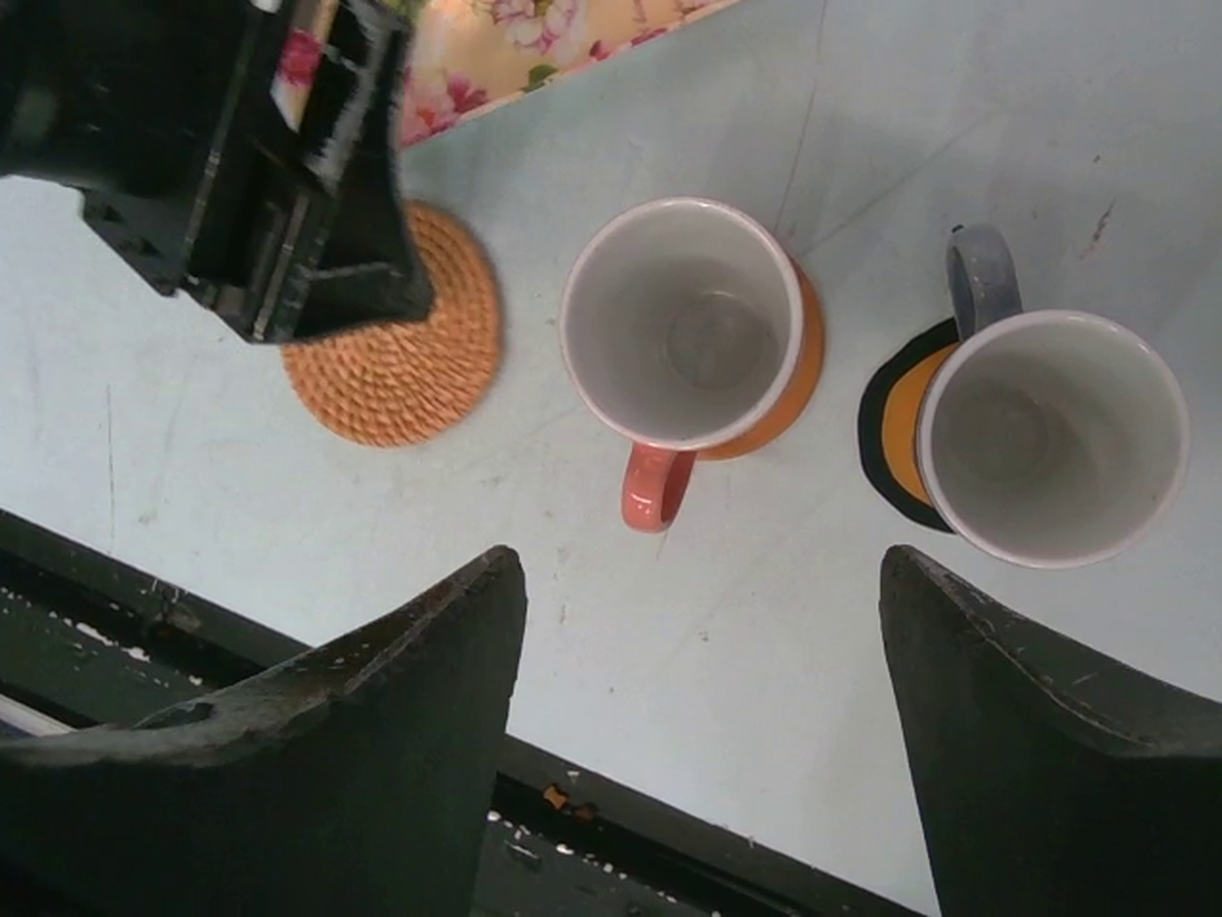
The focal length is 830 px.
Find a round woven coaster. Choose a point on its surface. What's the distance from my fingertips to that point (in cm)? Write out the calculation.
Where the fingertips would meet: at (697, 559), depth ≈ 14.9 cm
Round woven coaster: at (388, 381), depth ≈ 34.0 cm
Forward = object depth − fingertip depth = 34.0 − 14.9 = 19.1 cm
Right of the fingertips ≈ -12.9 cm
Down from the fingertips ≈ -5.1 cm
Distance = √(forward² + right² + down²) = √(19.1² + (-12.9)² + (-5.1)²) = 23.6 cm
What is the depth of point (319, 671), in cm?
8.8
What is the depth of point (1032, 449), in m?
0.29
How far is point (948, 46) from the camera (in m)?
0.30
